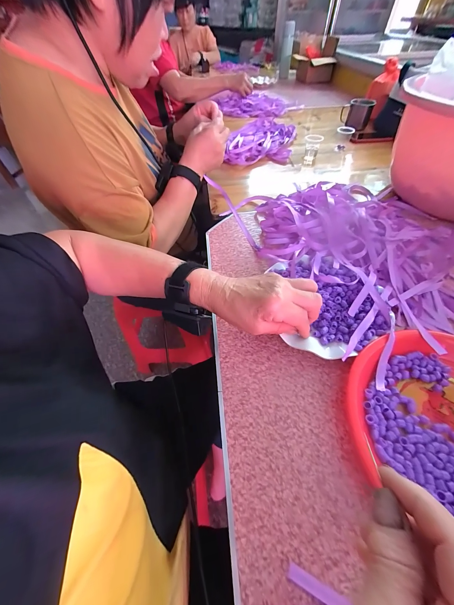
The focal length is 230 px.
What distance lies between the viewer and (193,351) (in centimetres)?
99.3

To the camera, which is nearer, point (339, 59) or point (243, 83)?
point (243, 83)

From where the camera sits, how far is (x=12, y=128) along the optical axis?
36.2 centimetres

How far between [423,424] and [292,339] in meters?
0.16

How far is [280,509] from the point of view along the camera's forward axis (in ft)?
0.71

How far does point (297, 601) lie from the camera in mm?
182

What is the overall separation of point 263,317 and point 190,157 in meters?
0.40

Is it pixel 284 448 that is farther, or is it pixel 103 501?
pixel 284 448

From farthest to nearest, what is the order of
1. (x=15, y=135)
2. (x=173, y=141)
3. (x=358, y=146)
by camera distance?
1. (x=358, y=146)
2. (x=173, y=141)
3. (x=15, y=135)

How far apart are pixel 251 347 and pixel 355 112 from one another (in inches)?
41.16

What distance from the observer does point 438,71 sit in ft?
1.26

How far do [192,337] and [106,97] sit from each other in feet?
2.65

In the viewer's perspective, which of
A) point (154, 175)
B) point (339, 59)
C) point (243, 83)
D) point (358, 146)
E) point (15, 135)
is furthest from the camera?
point (339, 59)

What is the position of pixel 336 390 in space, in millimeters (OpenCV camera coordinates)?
(135, 108, 281)

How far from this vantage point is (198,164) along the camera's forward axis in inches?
19.06

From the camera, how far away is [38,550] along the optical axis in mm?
146

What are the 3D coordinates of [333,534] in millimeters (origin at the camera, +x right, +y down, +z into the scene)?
(95, 208, 205)

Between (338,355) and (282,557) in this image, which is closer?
(282,557)

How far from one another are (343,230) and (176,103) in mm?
1375

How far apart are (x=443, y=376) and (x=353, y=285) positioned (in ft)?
0.49

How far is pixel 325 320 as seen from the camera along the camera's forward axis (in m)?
0.32

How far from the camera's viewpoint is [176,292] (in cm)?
28.7

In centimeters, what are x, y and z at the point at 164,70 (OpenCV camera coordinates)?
(-29.1, -108.4, 106.8)
